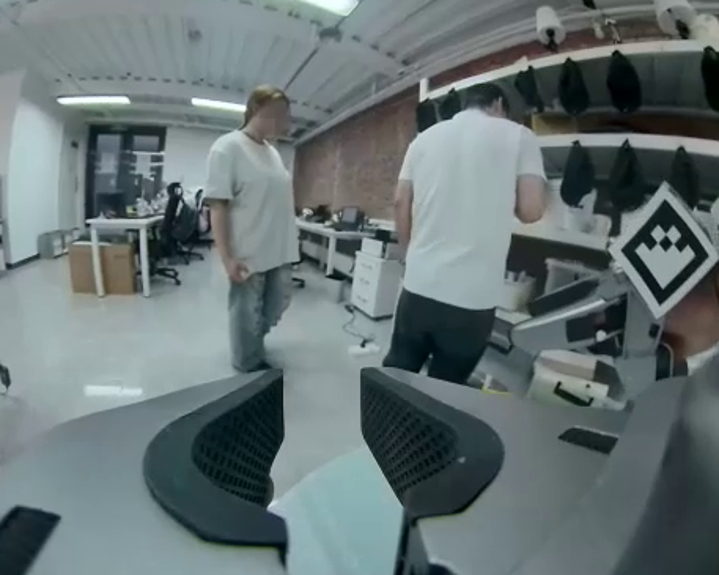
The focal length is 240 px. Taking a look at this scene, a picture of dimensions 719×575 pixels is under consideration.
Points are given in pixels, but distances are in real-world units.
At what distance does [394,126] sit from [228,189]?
7.876 ft

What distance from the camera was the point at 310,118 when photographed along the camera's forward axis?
3509 millimetres

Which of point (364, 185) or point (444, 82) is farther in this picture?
point (364, 185)

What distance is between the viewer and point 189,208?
82.41 inches

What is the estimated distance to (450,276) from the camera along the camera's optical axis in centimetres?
71.3

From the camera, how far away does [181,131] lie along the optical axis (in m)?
3.135

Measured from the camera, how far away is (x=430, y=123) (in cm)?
131.1

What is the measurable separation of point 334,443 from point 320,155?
13.913 ft

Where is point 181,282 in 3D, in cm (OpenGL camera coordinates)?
(-199.8, 0.2, -224.6)

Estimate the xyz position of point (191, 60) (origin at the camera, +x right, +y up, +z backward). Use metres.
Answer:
(-2.005, 2.817, -1.688)

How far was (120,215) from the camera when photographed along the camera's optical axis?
1.542 metres

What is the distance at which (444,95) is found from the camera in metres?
1.206

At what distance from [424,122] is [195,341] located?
6.995 ft

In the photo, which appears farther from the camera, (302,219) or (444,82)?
(302,219)

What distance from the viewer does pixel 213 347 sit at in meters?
1.390

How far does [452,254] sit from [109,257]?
2.677m

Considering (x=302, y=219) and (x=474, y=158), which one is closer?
(x=474, y=158)

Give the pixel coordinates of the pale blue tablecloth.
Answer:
(350, 544)
